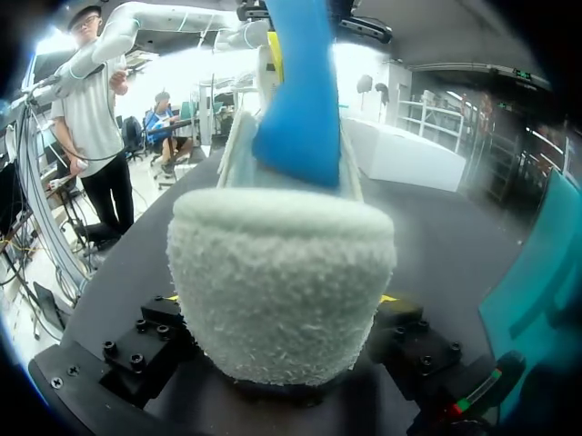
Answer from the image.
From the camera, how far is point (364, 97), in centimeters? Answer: 348.5 cm
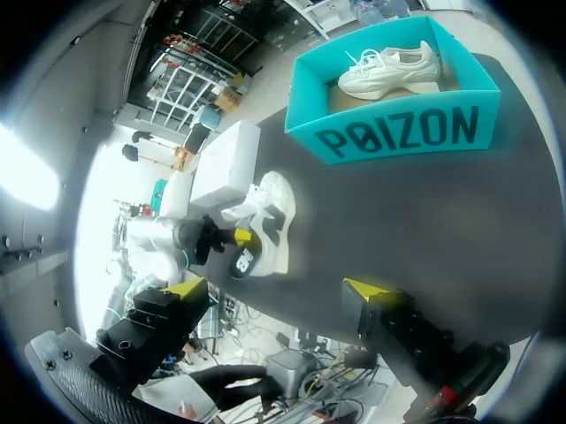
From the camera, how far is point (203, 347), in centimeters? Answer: 208.4 cm
